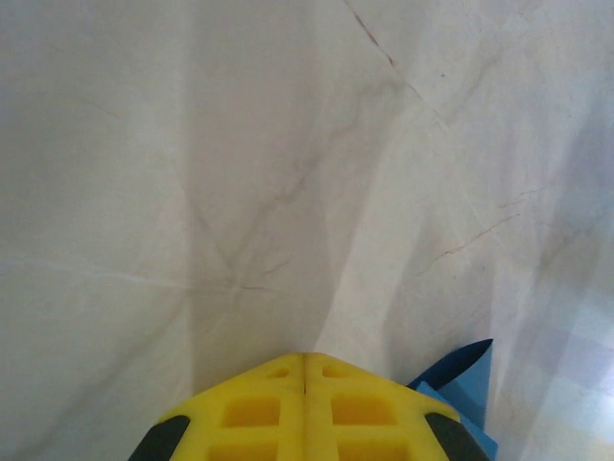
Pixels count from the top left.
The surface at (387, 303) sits 4.4 inches from the camera.
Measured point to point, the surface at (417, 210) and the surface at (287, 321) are 2.1 inches apart.
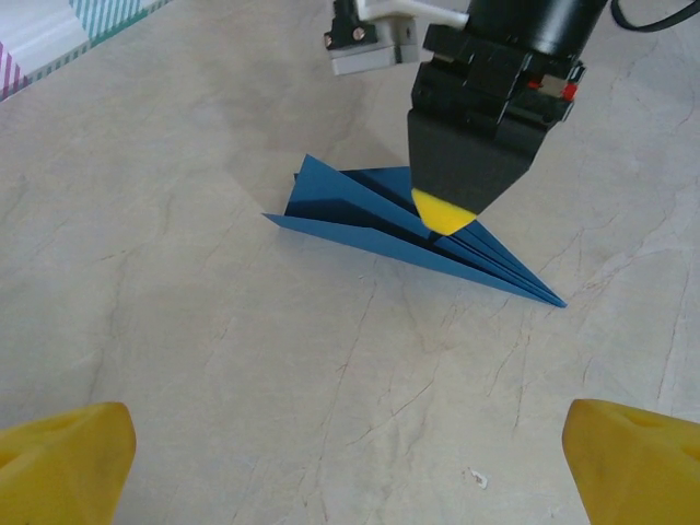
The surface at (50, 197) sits 13.8 inches from the camera.
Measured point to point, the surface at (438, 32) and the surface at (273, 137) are 9.1 inches apart.
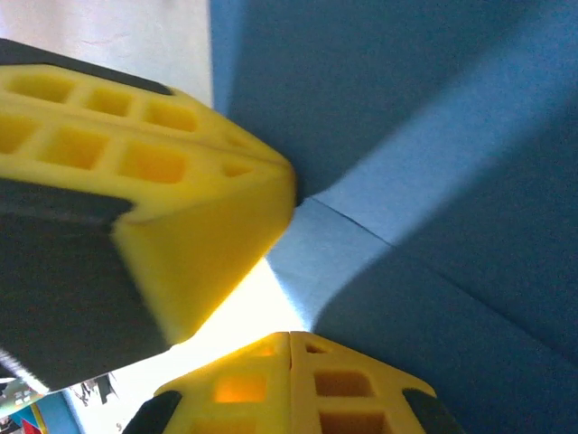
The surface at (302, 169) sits 3.1 inches from the camera.
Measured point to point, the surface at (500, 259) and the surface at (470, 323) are 0.6 inches apart.
